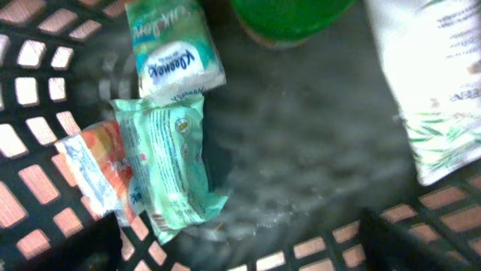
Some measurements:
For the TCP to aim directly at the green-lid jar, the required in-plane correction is two centimetres to the right and seven centimetres up.
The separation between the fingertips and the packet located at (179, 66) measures ten centimetres.
